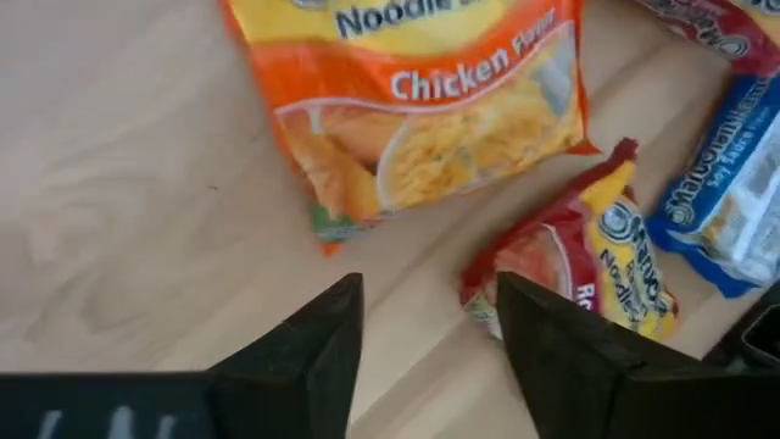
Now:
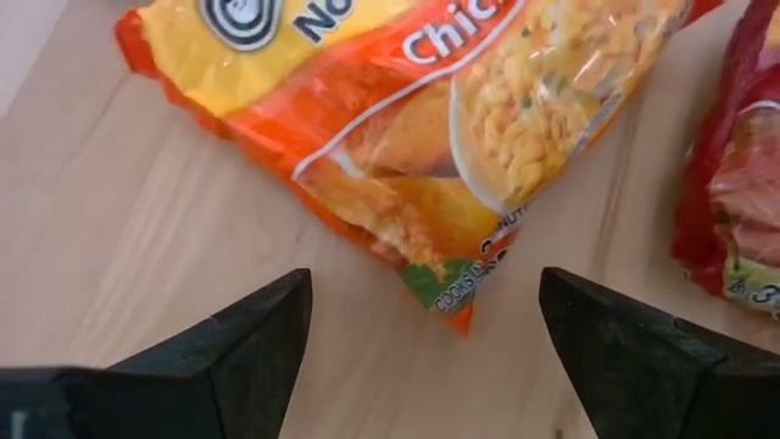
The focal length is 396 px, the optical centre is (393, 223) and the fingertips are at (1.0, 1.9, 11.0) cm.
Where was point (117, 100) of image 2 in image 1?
out of view
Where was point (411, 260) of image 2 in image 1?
[319, 199]
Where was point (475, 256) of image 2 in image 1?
[357, 222]
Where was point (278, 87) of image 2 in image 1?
[301, 44]
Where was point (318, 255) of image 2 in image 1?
[261, 157]
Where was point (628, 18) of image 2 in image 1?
[527, 140]
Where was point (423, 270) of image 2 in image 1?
[322, 209]
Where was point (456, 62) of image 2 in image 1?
[417, 108]
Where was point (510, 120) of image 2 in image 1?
[423, 161]
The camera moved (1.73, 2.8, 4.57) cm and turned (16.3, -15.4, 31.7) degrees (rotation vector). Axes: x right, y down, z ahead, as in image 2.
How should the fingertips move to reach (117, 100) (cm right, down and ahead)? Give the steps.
Match in image 1: out of view, so can't triangulate
Depth by eye ≈ 11.9 cm
Right of the camera = (x - centre x) · depth / focal length = (117 - 393) · 11.9 / 396 = -8.3 cm
Down from the camera = (y - centre y) · depth / focal length = (100 - 223) · 11.9 / 396 = -3.7 cm
From the fingertips = (right, down, depth) - fingertips = (-8.3, -3.7, 11.9) - (1.0, 1.9, 11.0) = (-9.3, -5.6, 0.9) cm
Between the fingers? no
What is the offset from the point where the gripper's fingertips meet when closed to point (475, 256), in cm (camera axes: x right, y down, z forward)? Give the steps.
Match in image 1: (357, 222)
Lens distortion: small
With the camera's turn undone = (357, 222) rotated by (-16.3, 15.4, -31.7) degrees = (498, 324)
Parallax in y = 324 - 256 = 68 px
Pixels from centre = 324 - 223 = 101 px
Depth = (focal length · move down - pixels from centre · move ahead) / parallax = (396 · 2.8 - 101 · 4.57) / 68 = (1108.8 - 461.57) / 68 = 647.23 / 68 = 9.5 cm
Right of the camera = (x - centre x) · depth / focal length = (475 - 393) · 9.5 / 396 = 2.0 cm
Down from the camera = (y - centre y) · depth / focal length = (256 - 223) · 9.5 / 396 = 0.8 cm
From the fingertips = (right, down, depth) - fingertips = (2.0, 0.8, 9.5) - (1.0, 1.9, 11.0) = (1.0, -1.1, -1.5) cm
Between the fingers? maybe
